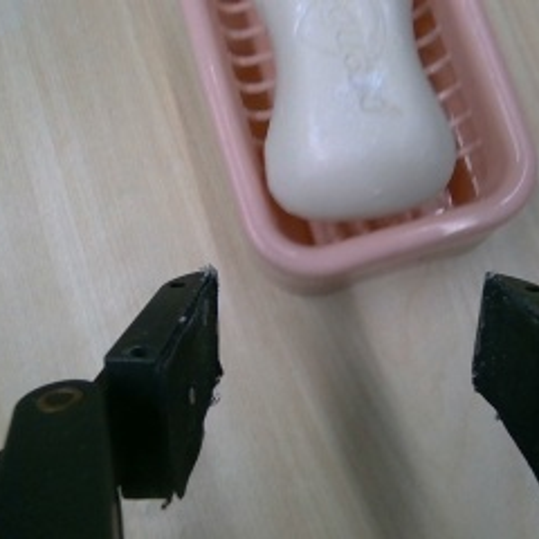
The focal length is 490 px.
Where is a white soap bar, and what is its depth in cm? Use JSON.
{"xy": [362, 142], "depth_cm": 12.1}
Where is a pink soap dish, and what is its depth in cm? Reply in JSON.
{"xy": [320, 252], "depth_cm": 13.2}
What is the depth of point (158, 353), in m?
0.069
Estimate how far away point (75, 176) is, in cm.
16.9
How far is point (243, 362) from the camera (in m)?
0.159
